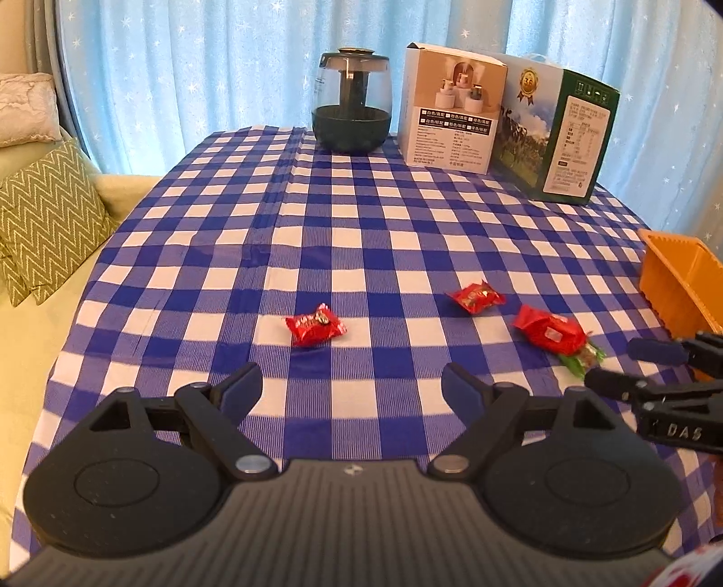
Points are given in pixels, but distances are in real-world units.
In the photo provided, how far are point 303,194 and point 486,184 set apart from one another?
0.867 feet

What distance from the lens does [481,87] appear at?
1.294ft

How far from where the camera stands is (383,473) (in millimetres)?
58

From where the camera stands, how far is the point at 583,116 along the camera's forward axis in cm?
33.9

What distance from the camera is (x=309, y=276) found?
28.2 centimetres

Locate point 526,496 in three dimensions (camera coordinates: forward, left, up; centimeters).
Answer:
(4.6, -3.1, -3.8)

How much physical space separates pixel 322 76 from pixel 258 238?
0.299 m

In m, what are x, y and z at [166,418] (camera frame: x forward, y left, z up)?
(0.082, 0.054, -0.038)

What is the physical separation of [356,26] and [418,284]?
64.1 cm

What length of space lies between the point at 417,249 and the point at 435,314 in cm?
8.1

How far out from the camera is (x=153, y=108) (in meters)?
0.804

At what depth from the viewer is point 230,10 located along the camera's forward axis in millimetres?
579

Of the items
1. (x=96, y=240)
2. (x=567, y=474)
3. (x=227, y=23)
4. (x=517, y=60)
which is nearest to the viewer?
(x=567, y=474)

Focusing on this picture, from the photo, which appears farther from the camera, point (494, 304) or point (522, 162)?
point (522, 162)

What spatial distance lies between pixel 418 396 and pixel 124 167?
1253 mm

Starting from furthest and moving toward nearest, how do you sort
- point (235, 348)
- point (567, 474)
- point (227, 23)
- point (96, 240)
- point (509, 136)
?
point (96, 240) > point (227, 23) > point (509, 136) > point (235, 348) > point (567, 474)

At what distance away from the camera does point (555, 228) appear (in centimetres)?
37.3

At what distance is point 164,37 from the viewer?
25.10 inches

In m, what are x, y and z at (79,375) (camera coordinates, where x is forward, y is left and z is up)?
(0.184, 0.204, -0.067)

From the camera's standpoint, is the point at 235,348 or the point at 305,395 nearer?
the point at 305,395

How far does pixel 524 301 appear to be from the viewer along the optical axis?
0.904 ft

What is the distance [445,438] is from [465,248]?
0.652 feet

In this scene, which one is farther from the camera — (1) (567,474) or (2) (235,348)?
(2) (235,348)
